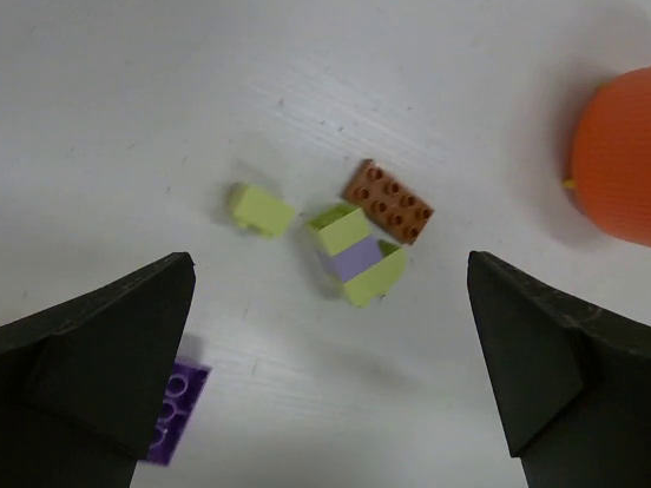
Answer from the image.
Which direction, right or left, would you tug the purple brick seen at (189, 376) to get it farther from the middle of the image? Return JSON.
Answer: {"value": "left"}
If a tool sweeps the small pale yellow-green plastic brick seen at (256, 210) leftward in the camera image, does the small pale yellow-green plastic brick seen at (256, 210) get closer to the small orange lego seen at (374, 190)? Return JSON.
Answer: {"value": "no"}
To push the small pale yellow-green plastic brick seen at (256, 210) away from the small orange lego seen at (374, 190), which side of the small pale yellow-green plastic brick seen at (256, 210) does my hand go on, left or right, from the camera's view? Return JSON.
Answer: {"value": "right"}
